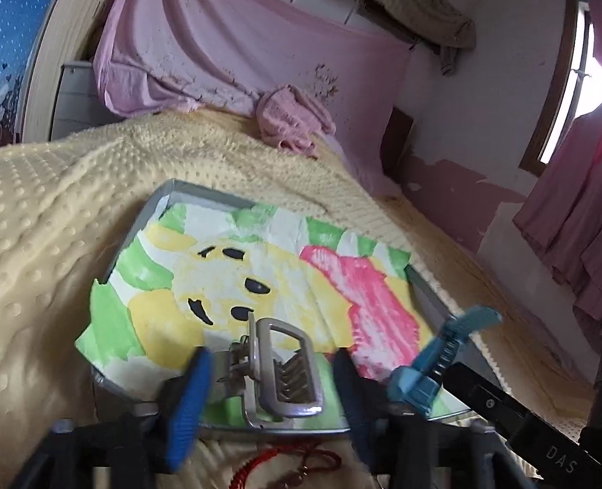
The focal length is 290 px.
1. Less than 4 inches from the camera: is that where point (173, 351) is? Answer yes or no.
no
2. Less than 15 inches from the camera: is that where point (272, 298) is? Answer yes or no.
yes
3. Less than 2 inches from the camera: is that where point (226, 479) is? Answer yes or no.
no
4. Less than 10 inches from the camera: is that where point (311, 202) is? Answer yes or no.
no
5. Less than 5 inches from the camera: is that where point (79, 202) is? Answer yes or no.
no
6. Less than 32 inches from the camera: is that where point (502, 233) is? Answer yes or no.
no
